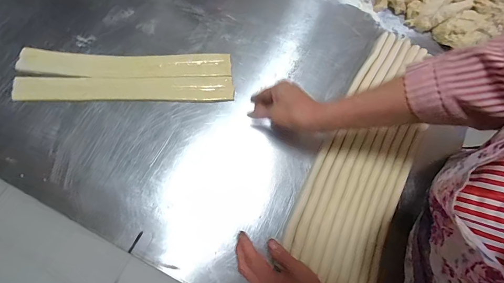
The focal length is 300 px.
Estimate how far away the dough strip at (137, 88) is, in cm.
51.8
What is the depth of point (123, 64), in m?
0.527
